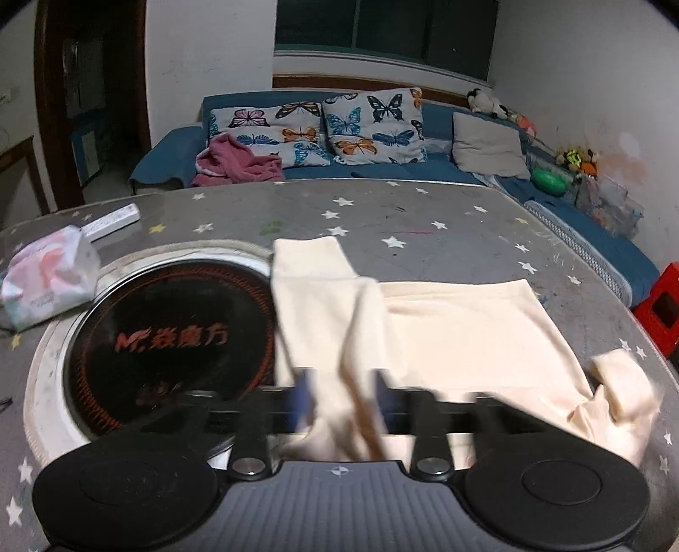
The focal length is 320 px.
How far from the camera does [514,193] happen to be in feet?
5.242

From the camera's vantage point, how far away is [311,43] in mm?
2030

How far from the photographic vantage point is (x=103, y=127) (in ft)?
7.650

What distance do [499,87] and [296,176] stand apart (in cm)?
236.2

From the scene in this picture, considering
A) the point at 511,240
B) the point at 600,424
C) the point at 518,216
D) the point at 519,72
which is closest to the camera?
the point at 600,424

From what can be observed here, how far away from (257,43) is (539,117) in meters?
2.174

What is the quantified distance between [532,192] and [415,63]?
5.058 feet

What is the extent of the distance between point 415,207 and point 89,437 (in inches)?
20.03

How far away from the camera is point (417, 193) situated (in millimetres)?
534

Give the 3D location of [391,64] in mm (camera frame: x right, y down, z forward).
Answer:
(405, -1693, 2079)

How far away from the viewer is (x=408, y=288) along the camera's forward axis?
1.035 feet

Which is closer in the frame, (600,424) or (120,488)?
(120,488)

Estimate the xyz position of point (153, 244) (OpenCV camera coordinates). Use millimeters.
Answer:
(-240, -44, 357)

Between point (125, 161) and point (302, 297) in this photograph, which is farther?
point (125, 161)

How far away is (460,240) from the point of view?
1.376 ft

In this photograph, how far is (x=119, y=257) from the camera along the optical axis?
13.10 inches

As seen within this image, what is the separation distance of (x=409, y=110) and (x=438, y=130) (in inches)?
11.82

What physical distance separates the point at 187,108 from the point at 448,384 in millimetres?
1992

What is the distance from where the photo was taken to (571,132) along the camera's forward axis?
67.18 inches

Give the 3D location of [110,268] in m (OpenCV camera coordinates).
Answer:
(-0.281, -0.015, 0.314)

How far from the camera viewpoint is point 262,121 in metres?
1.519

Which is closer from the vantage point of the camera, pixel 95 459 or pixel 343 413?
pixel 95 459

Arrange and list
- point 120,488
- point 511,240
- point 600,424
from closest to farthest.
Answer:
point 120,488, point 600,424, point 511,240
